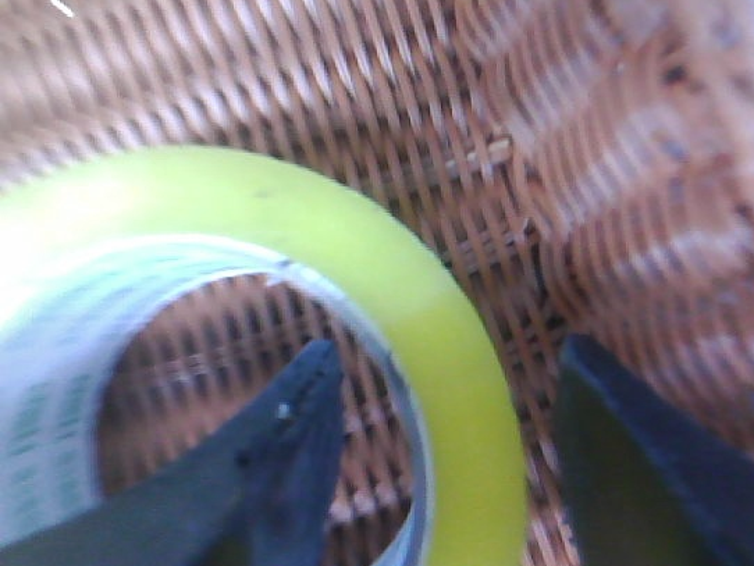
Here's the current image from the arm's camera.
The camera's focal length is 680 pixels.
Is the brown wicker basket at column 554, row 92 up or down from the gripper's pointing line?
up
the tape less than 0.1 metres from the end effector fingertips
yep
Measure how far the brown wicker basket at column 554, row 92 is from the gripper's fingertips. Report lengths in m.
0.074 metres
